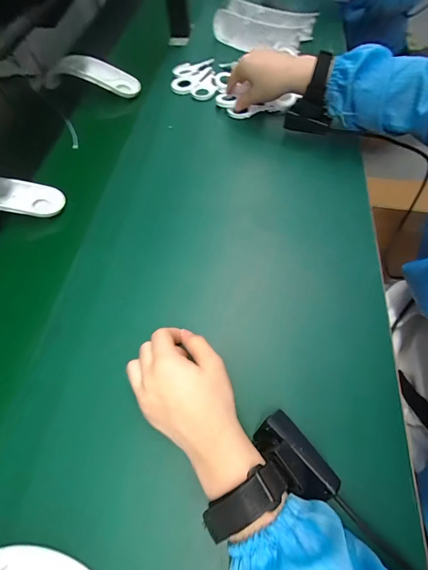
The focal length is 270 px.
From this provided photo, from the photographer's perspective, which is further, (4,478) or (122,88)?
(122,88)

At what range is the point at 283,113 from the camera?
1.694ft

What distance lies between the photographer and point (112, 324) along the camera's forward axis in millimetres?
487

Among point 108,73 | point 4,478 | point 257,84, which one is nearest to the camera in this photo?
point 4,478

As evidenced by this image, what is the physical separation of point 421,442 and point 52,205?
0.61 m

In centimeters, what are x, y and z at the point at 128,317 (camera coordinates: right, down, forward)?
(-15.4, 6.0, 49.6)

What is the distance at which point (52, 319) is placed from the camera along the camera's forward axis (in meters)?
0.46

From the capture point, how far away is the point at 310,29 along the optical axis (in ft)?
2.23

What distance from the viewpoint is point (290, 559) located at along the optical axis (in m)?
0.17

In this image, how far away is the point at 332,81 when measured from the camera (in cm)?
40.3

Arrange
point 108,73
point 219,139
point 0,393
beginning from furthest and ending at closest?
point 108,73 → point 219,139 → point 0,393

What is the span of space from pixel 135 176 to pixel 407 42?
4.408ft

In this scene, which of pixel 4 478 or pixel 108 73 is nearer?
pixel 4 478

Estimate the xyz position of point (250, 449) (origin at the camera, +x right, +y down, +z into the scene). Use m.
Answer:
(0.029, 0.131, 0.218)

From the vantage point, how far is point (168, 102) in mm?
541

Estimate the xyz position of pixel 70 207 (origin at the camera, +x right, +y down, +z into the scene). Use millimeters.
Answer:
(-230, -125, 438)

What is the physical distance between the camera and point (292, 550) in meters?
0.17

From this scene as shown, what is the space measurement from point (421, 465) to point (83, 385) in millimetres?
490

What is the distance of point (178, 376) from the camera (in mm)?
233

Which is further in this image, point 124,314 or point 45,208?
point 124,314

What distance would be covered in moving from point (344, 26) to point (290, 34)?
34.1cm

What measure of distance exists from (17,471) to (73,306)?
0.24 metres

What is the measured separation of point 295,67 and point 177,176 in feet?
0.83
